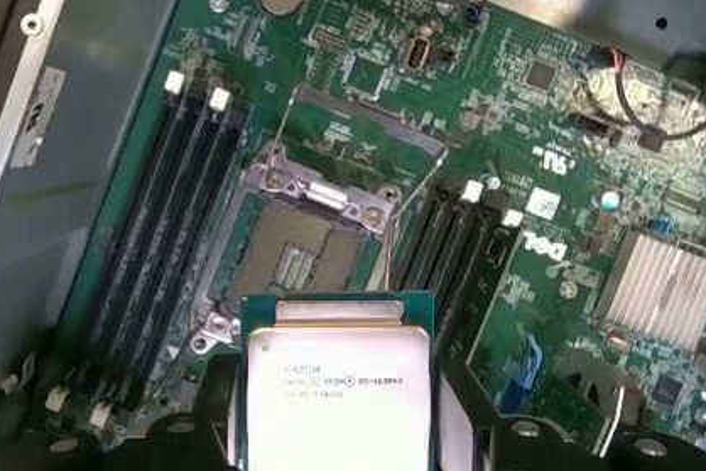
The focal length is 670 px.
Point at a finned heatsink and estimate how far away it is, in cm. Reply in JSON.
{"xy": [662, 289], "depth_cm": 29.4}
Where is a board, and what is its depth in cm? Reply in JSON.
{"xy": [500, 86], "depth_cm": 30.1}
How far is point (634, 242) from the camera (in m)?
0.29
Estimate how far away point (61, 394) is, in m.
0.29
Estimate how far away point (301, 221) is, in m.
0.30
